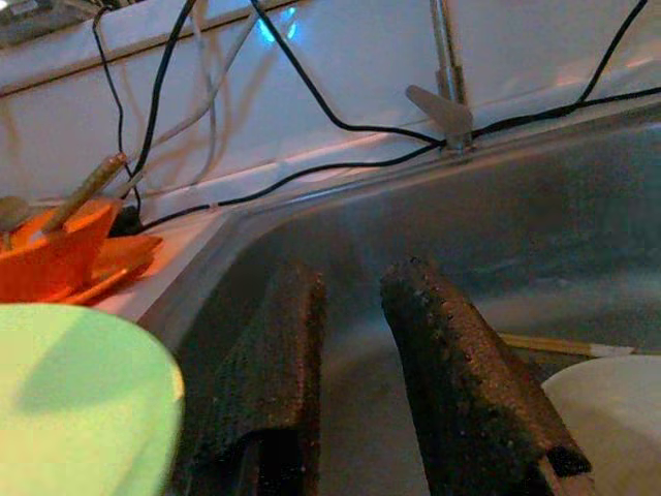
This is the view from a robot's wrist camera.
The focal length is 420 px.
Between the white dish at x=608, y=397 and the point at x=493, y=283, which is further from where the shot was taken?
The point at x=493, y=283.
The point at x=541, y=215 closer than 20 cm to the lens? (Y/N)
N.
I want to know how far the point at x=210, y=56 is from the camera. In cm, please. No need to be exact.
Roughly 46 cm.
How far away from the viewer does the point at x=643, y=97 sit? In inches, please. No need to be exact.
Roughly 18 in.
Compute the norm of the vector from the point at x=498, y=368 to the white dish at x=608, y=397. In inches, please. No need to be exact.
Roughly 12 in.
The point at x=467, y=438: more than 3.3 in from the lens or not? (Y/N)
N.
